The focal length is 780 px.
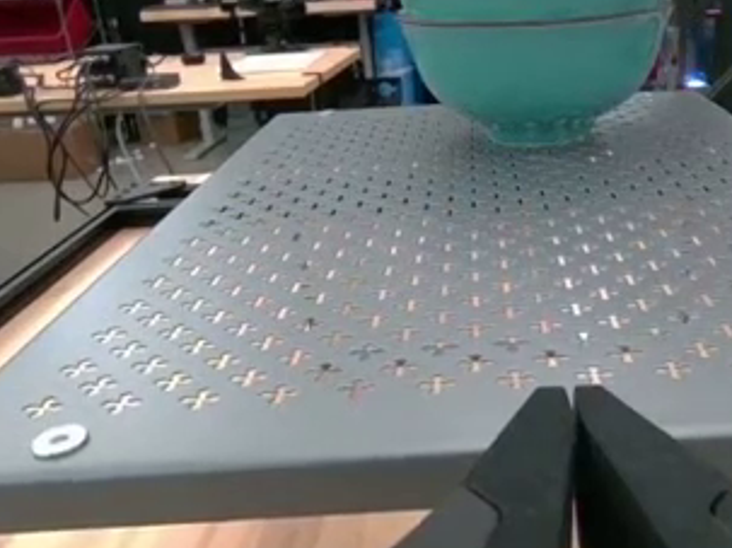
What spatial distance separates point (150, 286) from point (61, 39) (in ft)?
18.470

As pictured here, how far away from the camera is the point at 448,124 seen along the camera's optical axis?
1.254 feet

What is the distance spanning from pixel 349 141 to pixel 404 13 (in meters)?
0.076

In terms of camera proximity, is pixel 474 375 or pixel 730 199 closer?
pixel 474 375

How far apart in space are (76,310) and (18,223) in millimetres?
3806

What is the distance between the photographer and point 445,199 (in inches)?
10.66

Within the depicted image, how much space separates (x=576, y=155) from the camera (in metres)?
0.309

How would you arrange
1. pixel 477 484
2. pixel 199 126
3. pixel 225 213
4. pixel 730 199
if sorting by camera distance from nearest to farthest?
pixel 477 484 < pixel 730 199 < pixel 225 213 < pixel 199 126

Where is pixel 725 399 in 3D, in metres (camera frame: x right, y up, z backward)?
(0.067, -0.023, -0.136)

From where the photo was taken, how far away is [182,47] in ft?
16.806

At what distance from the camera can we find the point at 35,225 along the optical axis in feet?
12.112

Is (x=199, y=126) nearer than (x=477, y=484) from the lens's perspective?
No

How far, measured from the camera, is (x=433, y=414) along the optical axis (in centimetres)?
14.8

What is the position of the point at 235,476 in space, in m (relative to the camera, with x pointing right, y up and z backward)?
(-0.022, -0.036, -0.144)

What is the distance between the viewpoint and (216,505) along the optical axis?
0.146 meters

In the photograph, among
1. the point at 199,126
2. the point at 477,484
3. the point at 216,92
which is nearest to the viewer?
the point at 477,484

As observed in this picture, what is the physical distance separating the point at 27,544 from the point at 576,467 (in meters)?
0.350

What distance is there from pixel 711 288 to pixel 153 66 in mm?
2505

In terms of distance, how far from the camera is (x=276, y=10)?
114.08 inches

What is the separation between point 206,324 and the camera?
0.655ft

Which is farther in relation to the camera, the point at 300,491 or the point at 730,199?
the point at 730,199

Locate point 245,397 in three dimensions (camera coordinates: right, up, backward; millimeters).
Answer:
(-24, -25, -166)

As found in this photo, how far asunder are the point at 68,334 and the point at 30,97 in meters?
2.239
